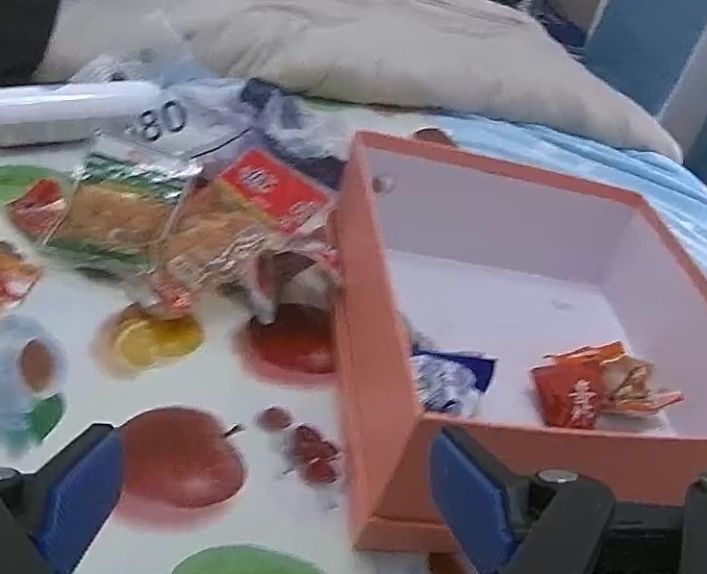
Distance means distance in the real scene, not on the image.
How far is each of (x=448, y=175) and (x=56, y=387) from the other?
1.276ft

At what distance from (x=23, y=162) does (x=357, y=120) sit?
0.435 meters

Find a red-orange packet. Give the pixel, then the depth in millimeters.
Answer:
(603,392), 547 millimeters

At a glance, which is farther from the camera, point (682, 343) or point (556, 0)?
point (556, 0)

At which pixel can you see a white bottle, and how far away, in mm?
(55, 115), 654 mm

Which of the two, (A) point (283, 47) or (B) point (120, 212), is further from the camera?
(A) point (283, 47)

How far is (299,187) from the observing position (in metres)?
0.598

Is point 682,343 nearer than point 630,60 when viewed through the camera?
Yes

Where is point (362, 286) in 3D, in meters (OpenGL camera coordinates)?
(0.006, 0.001, -0.509)

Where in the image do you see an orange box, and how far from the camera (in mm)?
[382, 332], 441 mm

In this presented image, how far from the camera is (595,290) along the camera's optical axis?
2.415ft

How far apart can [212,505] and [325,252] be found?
9.41 inches

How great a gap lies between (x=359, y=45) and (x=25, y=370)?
0.669m

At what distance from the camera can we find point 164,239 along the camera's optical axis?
572mm

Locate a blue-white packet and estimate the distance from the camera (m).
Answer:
[454, 383], 0.477 m

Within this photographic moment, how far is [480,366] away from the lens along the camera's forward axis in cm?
51.9

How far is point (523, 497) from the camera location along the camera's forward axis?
10.9 cm

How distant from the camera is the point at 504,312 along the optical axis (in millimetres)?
665

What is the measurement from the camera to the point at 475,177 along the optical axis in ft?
2.156

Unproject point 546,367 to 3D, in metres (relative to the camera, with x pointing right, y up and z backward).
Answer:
(0.160, -0.066, -0.576)

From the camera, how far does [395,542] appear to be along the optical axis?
41.9 centimetres
